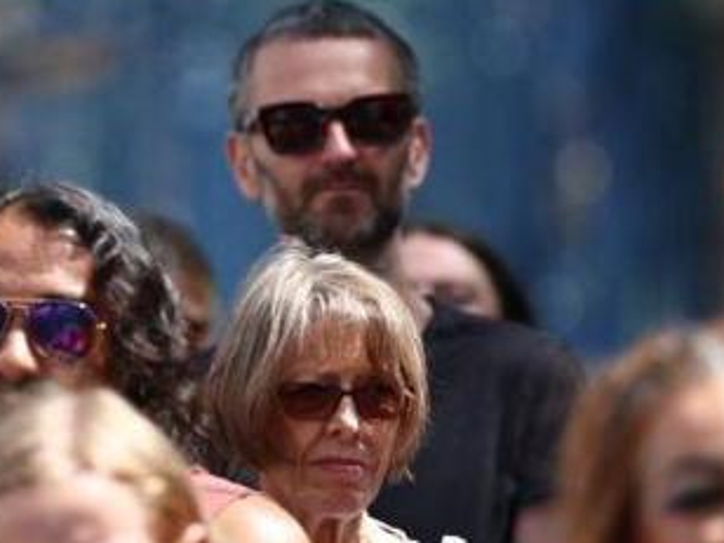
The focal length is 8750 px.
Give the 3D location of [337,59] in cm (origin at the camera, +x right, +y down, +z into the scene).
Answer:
(-4, -36, 1475)

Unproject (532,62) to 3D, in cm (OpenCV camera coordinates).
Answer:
(71, -87, 3621)

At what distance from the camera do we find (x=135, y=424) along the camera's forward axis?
31.9ft

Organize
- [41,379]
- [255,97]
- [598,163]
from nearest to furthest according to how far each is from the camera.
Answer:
[41,379] < [255,97] < [598,163]

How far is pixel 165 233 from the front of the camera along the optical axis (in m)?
16.6

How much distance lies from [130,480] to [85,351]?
2385mm

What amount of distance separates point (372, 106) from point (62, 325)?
278cm

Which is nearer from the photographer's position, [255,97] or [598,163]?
[255,97]

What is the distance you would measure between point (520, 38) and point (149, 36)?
3.21 m

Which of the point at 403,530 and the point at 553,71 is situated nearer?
the point at 403,530

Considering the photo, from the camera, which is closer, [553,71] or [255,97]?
[255,97]

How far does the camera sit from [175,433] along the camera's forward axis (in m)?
12.0

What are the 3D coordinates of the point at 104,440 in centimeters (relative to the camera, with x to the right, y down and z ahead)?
(-28, 19, 962)

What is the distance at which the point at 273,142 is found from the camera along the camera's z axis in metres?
14.7

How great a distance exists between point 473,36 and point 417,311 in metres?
22.5

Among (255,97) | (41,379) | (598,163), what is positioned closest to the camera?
(41,379)

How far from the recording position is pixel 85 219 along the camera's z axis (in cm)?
1218

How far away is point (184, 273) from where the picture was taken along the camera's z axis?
54.7 feet

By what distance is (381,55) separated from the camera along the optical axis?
14813mm

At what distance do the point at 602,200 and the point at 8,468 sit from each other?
25834 millimetres

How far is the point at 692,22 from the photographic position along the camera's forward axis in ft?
115

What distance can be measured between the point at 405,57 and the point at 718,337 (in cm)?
635

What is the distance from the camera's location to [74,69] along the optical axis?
40189 millimetres
